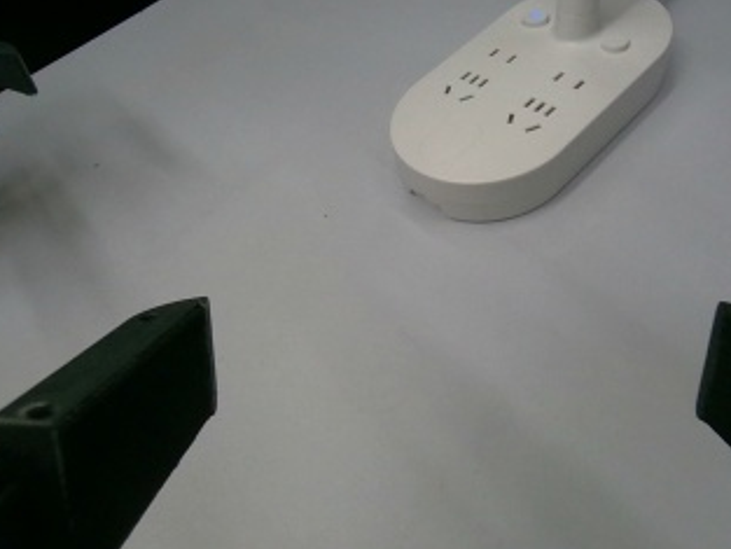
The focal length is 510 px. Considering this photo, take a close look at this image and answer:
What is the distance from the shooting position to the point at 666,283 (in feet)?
0.698

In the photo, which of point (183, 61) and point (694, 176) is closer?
point (694, 176)

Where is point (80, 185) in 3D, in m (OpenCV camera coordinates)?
(-0.200, -0.063, 0.373)

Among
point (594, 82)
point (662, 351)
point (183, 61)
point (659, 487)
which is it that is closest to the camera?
point (659, 487)

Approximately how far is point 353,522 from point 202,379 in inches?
5.39

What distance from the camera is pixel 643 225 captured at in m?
0.232

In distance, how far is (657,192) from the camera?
0.239 meters

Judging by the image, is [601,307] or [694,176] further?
[694,176]

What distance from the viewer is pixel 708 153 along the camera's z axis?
24.3 centimetres

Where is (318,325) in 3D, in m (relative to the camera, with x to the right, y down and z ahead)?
(-0.022, 0.025, 0.253)

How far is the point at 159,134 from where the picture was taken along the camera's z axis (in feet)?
1.258

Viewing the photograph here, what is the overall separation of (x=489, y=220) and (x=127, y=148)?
278 millimetres

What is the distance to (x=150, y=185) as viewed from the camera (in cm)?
35.2

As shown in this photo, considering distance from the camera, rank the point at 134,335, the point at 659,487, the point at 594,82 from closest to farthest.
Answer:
the point at 134,335 → the point at 659,487 → the point at 594,82

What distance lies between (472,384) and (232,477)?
111 mm

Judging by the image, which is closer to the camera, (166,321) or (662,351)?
(166,321)

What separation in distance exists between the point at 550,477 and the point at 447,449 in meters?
0.040

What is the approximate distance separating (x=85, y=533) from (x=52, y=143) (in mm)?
431

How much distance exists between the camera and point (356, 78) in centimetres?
35.8

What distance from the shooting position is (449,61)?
291 mm

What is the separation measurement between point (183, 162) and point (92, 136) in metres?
0.104

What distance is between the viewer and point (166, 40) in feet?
1.523

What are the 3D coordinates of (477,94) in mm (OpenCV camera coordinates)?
(60, -96, 268)
